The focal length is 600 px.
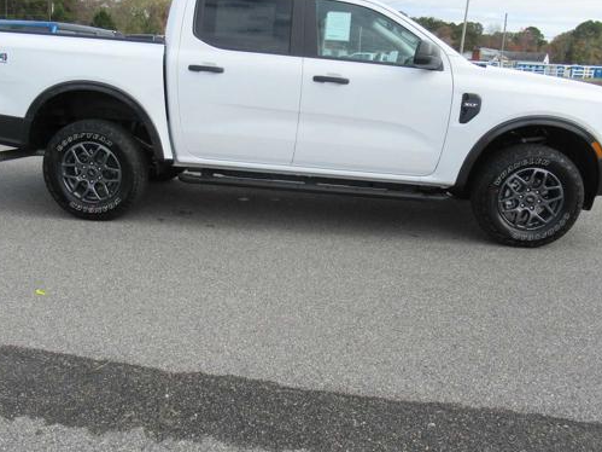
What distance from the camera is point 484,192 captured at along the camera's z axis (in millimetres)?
5208

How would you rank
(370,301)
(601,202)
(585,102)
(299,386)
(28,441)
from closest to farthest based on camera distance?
(28,441), (299,386), (370,301), (585,102), (601,202)

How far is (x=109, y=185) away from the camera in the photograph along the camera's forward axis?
17.7 feet

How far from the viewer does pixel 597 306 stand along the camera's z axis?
413 cm

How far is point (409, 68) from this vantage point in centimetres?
494

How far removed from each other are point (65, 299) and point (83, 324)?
16.7 inches

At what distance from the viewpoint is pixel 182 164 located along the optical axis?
534 centimetres

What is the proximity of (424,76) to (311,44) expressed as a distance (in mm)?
978

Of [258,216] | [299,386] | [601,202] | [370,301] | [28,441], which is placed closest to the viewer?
[28,441]

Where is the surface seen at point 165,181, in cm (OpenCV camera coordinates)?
(-162, -53, 709)

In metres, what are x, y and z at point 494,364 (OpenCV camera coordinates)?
(1.05, 0.75, 3.27)

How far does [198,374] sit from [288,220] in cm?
295

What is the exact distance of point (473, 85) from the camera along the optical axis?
4967 mm

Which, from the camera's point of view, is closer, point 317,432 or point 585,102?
point 317,432

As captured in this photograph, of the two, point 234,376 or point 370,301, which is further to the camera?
point 370,301

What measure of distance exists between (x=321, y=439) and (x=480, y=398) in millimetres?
878

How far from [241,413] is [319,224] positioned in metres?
3.20

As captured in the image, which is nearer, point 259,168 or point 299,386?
point 299,386

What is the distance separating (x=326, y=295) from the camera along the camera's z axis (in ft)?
13.4

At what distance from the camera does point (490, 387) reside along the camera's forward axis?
3.04 metres

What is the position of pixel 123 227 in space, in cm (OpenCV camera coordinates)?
(-160, 2, 535)

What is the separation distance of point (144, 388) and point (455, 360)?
1662 mm

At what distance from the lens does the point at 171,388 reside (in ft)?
9.50
